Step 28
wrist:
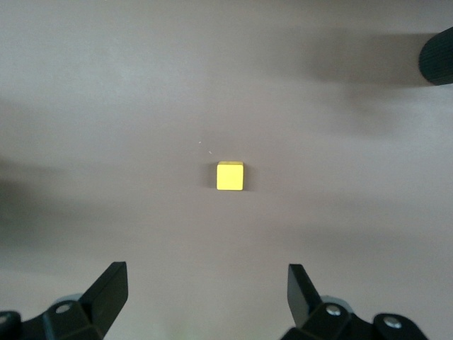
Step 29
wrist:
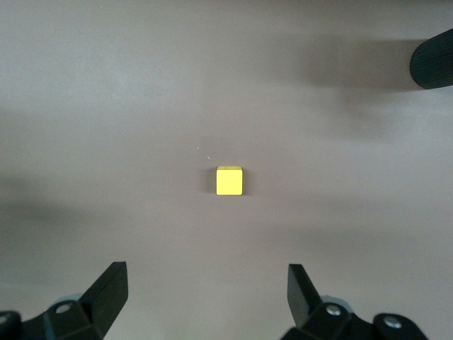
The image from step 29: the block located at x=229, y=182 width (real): 4.9 cm
